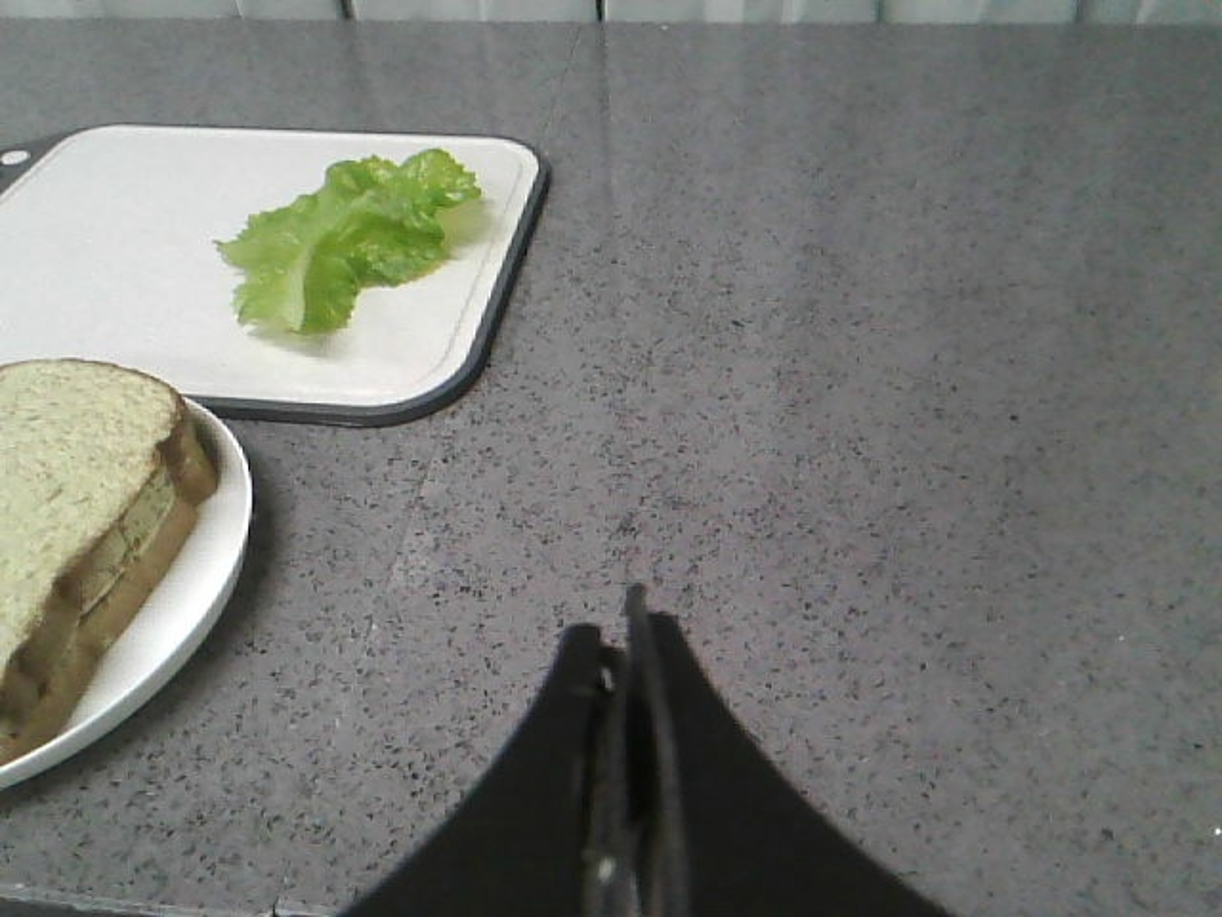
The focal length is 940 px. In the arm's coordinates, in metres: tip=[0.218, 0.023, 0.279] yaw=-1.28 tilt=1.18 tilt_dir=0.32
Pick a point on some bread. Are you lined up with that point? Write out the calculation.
Bread: pixel (107, 472)
Where the gripper would land if lowered vertically: below the image
Error right in the image ≈ -0.186 m
Error up in the image ≈ 0.170 m
Image right, in the arm's axes = (cos(yaw), sin(yaw)) = (cos(-1.28), sin(-1.28)) = (0.287, -0.958)
Image up, in the arm's axes = (-sin(yaw), cos(yaw)) = (0.958, 0.287)
Move = error right × image right + error up × image up = -0.186 × (0.287, -0.958) + 0.170 × (0.958, 0.287) = (0.109, 0.227) m
Target = tip + move = (0.218, 0.023) + (0.109, 0.227) = (0.327, 0.250) m
Length of the move = √(0.109² + 0.227²) = 0.252 m
Lined up (within 0.02 m)? 0.252 ≥ 0.02, so no
